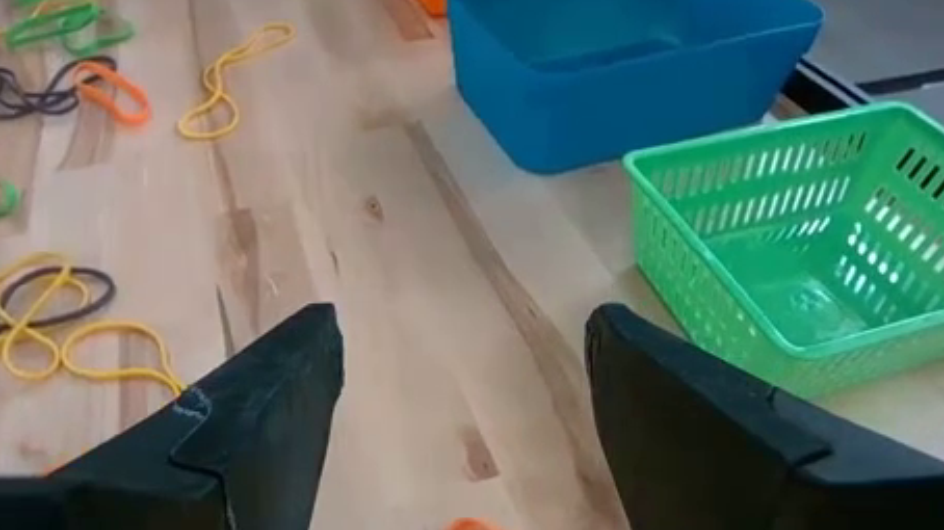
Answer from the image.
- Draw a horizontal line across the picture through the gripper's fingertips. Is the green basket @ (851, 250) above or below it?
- Above.
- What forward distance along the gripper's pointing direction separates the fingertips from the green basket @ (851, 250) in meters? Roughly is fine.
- 0.20 m.
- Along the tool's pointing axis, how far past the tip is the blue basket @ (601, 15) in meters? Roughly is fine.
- 0.38 m.
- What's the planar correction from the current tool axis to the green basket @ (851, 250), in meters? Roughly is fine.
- Right: 0.20 m, down: 0.07 m.
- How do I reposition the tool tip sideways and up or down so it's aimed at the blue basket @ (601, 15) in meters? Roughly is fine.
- Right: 0.12 m, up: 0.02 m.
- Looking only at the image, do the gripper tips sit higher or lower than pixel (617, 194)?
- Lower.
